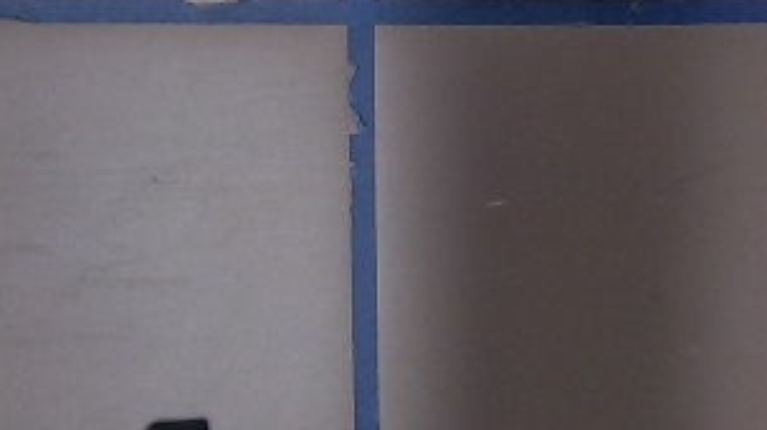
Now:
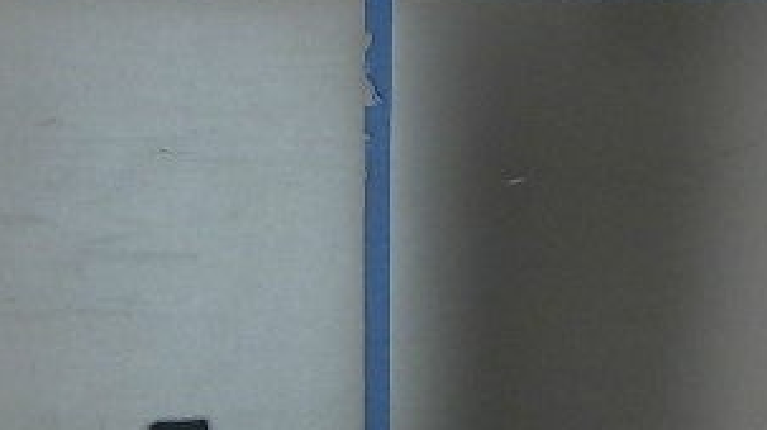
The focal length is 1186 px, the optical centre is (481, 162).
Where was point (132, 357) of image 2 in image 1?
[128, 381]
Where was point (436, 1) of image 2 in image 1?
[416, 33]
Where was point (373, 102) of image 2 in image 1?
[357, 130]
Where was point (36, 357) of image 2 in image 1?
[35, 382]
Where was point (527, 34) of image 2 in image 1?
[505, 63]
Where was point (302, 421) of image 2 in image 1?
out of view
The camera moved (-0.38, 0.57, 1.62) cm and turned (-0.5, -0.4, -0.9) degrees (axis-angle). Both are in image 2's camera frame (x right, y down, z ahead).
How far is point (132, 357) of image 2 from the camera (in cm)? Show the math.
In image 1: (128, 381)
Lens distortion: small
With the camera's turn undone = (128, 381) rotated by (0.5, 0.4, 0.9) degrees = (134, 364)
Parallax in y = 364 - 357 = 7 px, too small to triangulate
Depth by eye: about 44.8 cm
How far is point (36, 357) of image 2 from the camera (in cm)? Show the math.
In image 1: (35, 382)
Lens distortion: small
With the camera's turn undone = (35, 382) rotated by (0.5, 0.4, 0.9) degrees = (42, 364)
Parallax in y = 364 - 357 = 7 px, too small to triangulate
Depth by eye: about 44.7 cm
